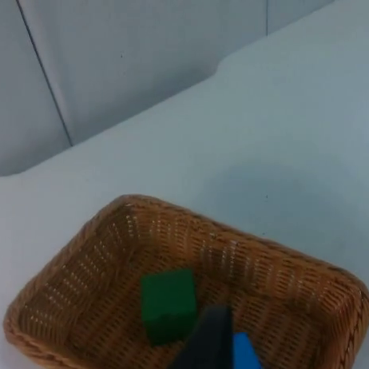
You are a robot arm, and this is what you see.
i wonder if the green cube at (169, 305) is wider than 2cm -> yes
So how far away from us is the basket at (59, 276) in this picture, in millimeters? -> The camera is 478mm from the basket at (59, 276).
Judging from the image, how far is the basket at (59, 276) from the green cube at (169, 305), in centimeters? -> It's about 11.8cm.
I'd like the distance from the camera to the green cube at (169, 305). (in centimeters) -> Depth: 44.3cm.
